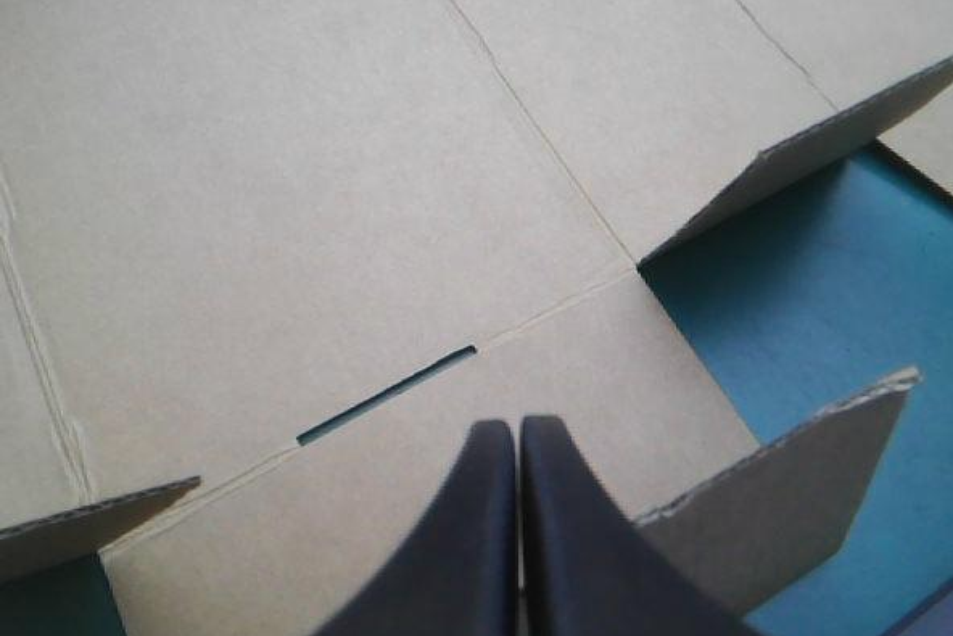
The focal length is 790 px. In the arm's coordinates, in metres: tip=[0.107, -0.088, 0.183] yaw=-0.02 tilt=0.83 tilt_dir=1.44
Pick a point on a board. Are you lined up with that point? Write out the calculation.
Board: pixel (324, 165)
Where the gripper would land, going straight down: (473, 561)
Error right in the picture: about -0.051 m
Error up in the picture: about 0.127 m
Picture right, in the arm's axes = (cos(yaw), sin(yaw)) = (cos(-0.02), sin(-0.02)) = (1.000, -0.020)
Picture up, in the arm's axes = (-sin(yaw), cos(yaw)) = (0.020, 1.000)
Move = error right * picture right + error up * picture up = -0.051 * (1.000, -0.020) + 0.127 * (0.020, 1.000) = (-0.048, 0.128) m
New position = tip + move = (0.107, -0.088) + (-0.048, 0.128) = (0.059, 0.040) m
Length of the move = sqrt((-0.048)^2 + 0.128^2) = 0.137 m
Lined up (within 0.02 m)? 0.137 >= 0.02, so no
